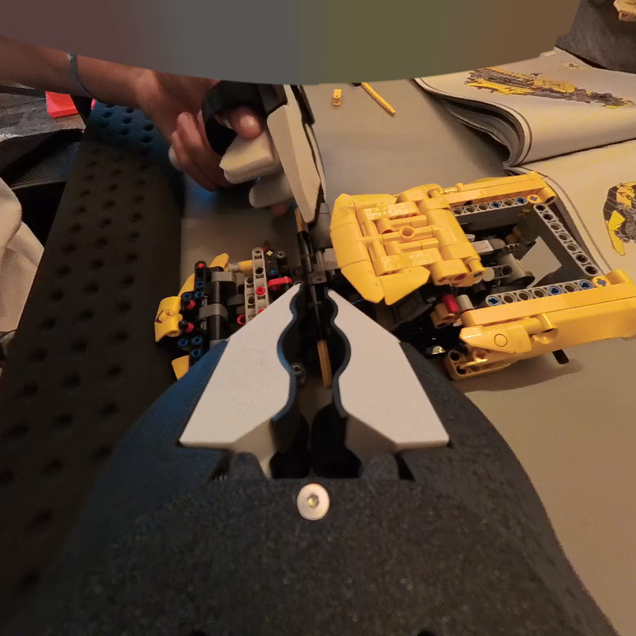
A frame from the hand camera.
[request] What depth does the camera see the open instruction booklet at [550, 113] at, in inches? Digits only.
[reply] 8.9
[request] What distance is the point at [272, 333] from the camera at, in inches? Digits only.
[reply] 3.9
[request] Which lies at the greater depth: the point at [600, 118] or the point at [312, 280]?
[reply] point at [600, 118]
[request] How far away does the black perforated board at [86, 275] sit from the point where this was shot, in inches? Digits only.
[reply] 7.3
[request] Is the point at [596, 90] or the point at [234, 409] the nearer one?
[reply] point at [234, 409]
